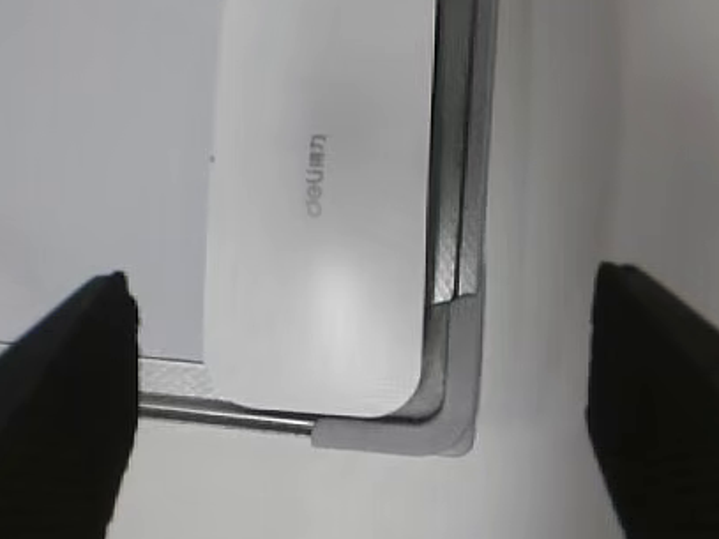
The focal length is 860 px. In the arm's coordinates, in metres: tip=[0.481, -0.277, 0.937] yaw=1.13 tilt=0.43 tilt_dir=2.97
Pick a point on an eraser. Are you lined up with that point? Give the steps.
Eraser: pixel (318, 179)
Going straight down, the gripper lands at: (403, 232)
Gap right in the picture ≈ -0.023 m
Gap up in the picture ≈ 0.014 m
Picture right, in the arm's axes = (cos(yaw), sin(yaw)) = (cos(1.13), sin(1.13)) = (0.427, 0.904)
Picture up, in the arm's axes = (-sin(yaw), cos(yaw)) = (-0.904, 0.427)
Move = gap right × picture right + gap up × picture up = -0.023 × (0.427, 0.904) + 0.014 × (-0.904, 0.427) = (-0.022, -0.015) m
New position = tip + move = (0.481, -0.277) + (-0.022, -0.015) = (0.459, -0.292) m
Length of the move = √((-0.022)² + (-0.015)²) = 0.027 m
Lined up (within 0.02 m)? 0.027 ≥ 0.02, so no
